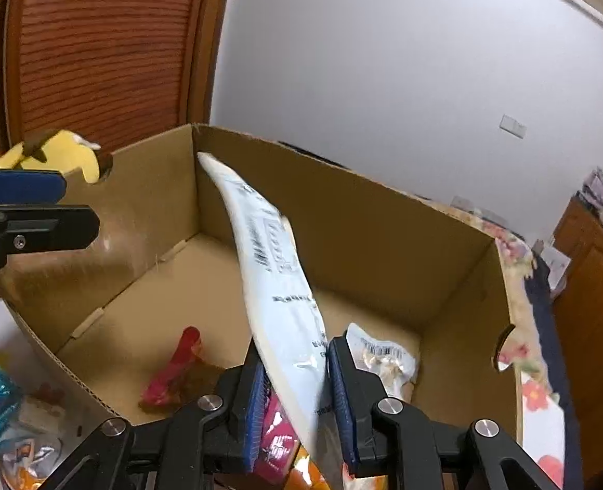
| the open cardboard box at (359, 249) observed depth | 287 mm. |
| point (291, 93) vs the long white packet at (276, 280) closest | The long white packet at (276, 280). |
| distance camera to point (361, 289) | 307 mm. |
